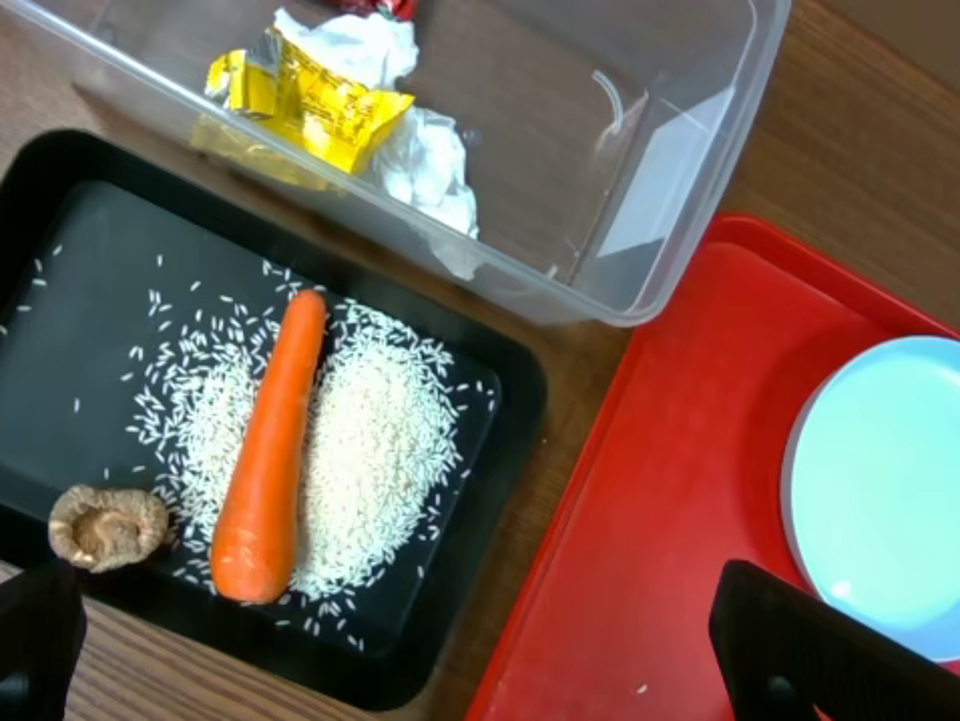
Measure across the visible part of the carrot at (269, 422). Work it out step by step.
True size ≈ 13.1 cm
Opposite edges: (247, 601), (282, 324)
Apparent size = √((282 − 247)² + (601 − 324)²) = 279 px
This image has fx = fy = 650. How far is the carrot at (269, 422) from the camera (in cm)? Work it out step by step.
Distance from the camera = focal length × true size / apparent size = 650 × 13.1 / 279 = 30.5 cm
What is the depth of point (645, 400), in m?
0.370
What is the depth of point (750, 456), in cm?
37.9
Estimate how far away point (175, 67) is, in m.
0.341
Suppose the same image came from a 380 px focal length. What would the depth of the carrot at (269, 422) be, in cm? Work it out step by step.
Distance from the camera = focal length × true size / apparent size = 380 × 13.1 / 279 = 17.8 cm
